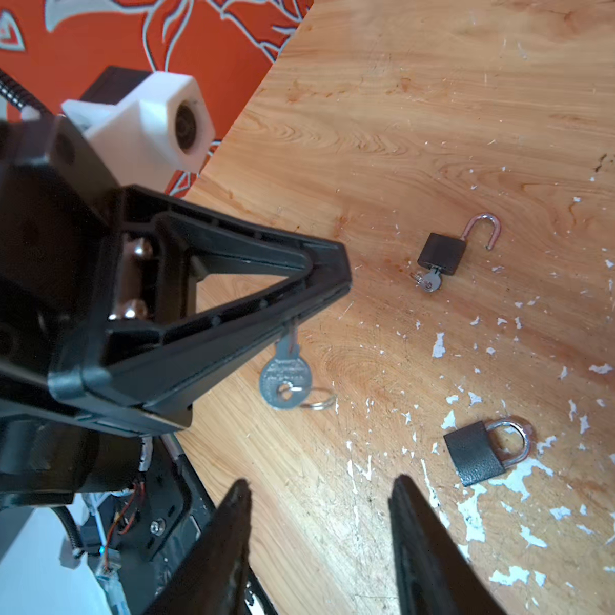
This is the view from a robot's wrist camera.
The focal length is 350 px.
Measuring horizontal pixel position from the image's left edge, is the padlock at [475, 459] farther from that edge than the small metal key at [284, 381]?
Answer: yes
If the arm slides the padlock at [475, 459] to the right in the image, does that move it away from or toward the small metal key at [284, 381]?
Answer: away from
